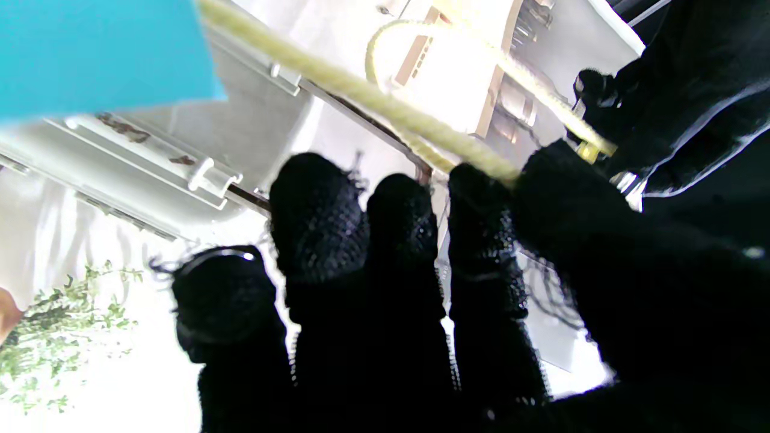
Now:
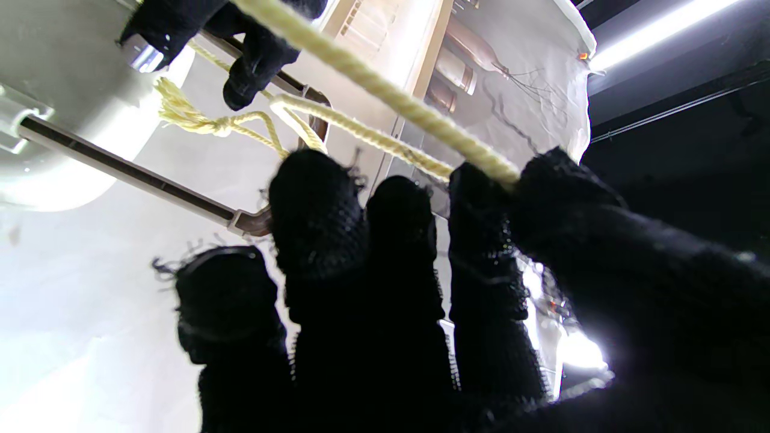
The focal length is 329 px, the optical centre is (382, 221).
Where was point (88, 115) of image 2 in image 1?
[265, 176]
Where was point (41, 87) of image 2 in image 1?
[234, 158]
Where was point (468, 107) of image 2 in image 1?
[528, 137]
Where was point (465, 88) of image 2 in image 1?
[525, 119]
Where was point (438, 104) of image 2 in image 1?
[500, 136]
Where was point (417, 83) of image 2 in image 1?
[480, 120]
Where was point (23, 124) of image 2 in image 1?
[228, 188]
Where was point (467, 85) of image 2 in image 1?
[528, 117]
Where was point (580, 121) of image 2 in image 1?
hidden
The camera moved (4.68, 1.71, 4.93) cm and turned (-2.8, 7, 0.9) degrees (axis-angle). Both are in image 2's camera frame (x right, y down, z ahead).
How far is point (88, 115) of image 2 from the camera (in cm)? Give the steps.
Match in image 1: (265, 176)
Lens distortion: small
Without the rotation = (265, 176) rotated by (2.8, -7, -0.9) degrees = (215, 159)
Disparity in x = 215 − 88 = 127 px
Pixels from centre = 215 − 382 = -167 px
Depth = (focal length × move right − pixels from centre × move ahead) / disparity = (329 × 4.68 − (-167) × 4.93) / 127 = (1539.72 − (-823.31)) / 127 = 2363.03 / 127 = 18.6 cm
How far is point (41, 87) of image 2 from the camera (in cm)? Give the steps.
Match in image 1: (234, 158)
Lens distortion: too large to triangulate
Depth by eye ≈ 17.4 cm
